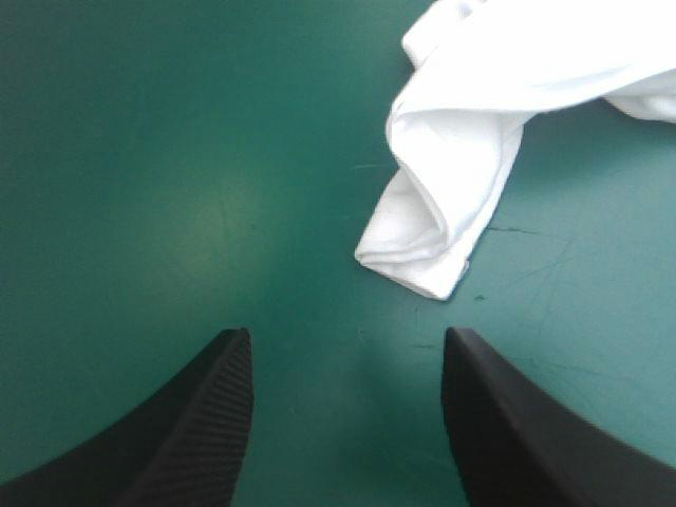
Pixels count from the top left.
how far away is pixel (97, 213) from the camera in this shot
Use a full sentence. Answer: Pixel (97, 213) sits 0.237 metres from the camera.
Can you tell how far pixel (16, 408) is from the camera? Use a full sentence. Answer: From the lens, pixel (16, 408) is about 0.222 metres away.
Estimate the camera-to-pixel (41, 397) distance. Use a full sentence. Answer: The distance between the lens and pixel (41, 397) is 0.220 metres.
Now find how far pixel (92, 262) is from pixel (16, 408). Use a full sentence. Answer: The Euclidean distance from pixel (16, 408) to pixel (92, 262) measures 0.068 metres.
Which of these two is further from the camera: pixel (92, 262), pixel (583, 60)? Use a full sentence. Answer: Between pixel (92, 262) and pixel (583, 60), the greater distance from the camera belongs to pixel (92, 262).
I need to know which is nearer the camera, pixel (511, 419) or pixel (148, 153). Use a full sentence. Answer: Of the two, pixel (511, 419) and pixel (148, 153), the one nearest the camera is pixel (511, 419).
